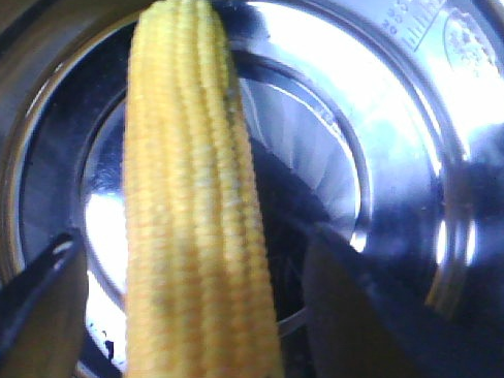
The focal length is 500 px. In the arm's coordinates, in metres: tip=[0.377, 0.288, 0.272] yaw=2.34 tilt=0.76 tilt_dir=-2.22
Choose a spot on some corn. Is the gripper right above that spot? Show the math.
Corn: at (200, 311)
Where the gripper would land: (207, 271)
Error right in the picture ~ -0.002 m
Error up in the picture ~ -0.009 m
Picture right, in the arm's axes = (cos(yaw), sin(yaw)) = (cos(2.34), sin(2.34)) = (-0.696, 0.718)
Picture up, in the arm's axes = (-sin(yaw), cos(yaw)) = (-0.718, -0.696)
Move = error right * picture right + error up * picture up = -0.002 * (-0.696, 0.718) + (-0.009) * (-0.718, -0.696) = (0.008, 0.005) m
Goal = tip + move = (0.377, 0.288) + (0.008, 0.005) = (0.385, 0.293) m
Distance to move = sqrt(0.008**2 + 0.005**2) = 0.009 m
Lined up (within 0.02 m)? 0.009 < 0.02, so yes
